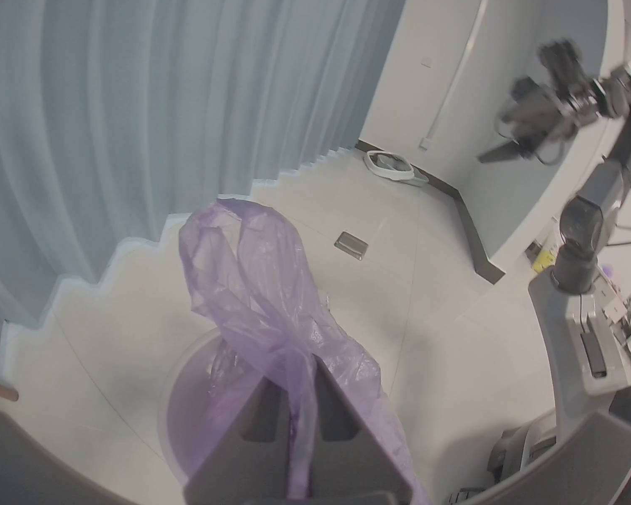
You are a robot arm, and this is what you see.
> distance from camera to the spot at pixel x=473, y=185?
About 151.8 centimeters from the camera.
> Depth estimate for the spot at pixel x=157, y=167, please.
That's 44.2 centimeters.
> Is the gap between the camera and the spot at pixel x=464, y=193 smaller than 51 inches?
No
